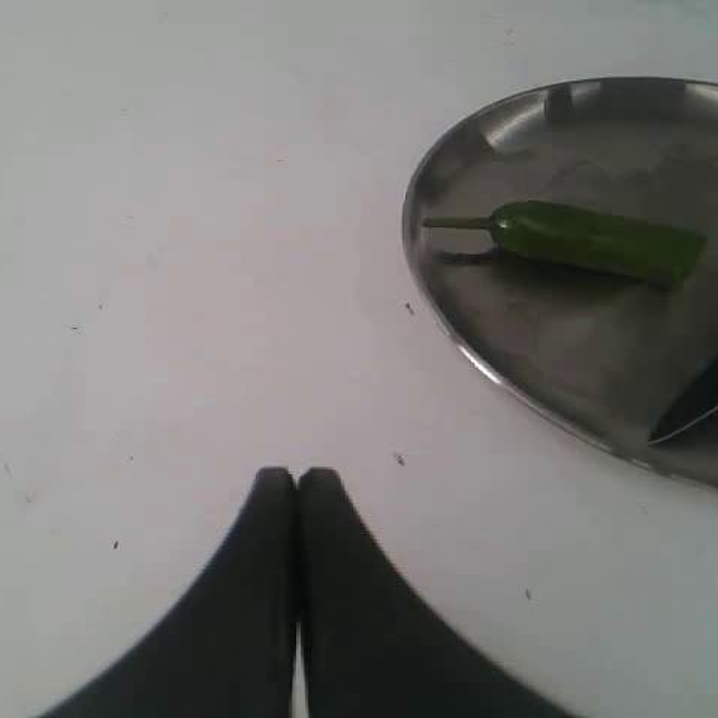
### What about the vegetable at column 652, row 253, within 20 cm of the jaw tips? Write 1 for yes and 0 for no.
0

